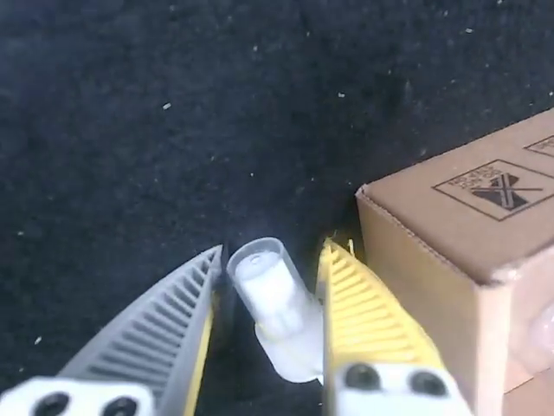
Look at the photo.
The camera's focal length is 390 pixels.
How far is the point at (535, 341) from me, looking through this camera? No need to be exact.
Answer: Somewhere near 19 cm.
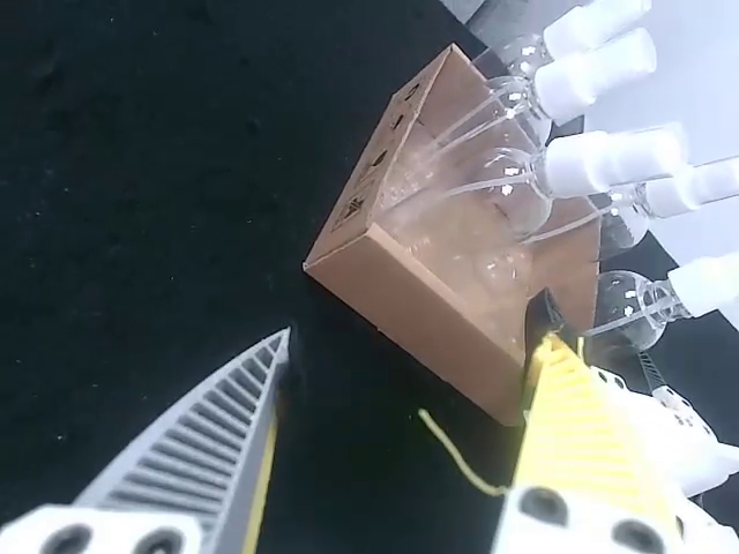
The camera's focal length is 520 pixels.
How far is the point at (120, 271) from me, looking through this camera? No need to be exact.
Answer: Somewhere near 20 cm.
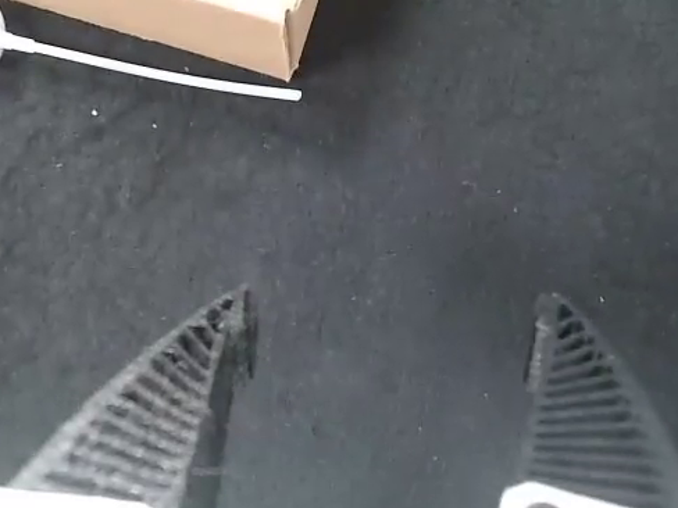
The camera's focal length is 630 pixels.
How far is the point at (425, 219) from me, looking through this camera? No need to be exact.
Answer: Somewhere near 21 cm.
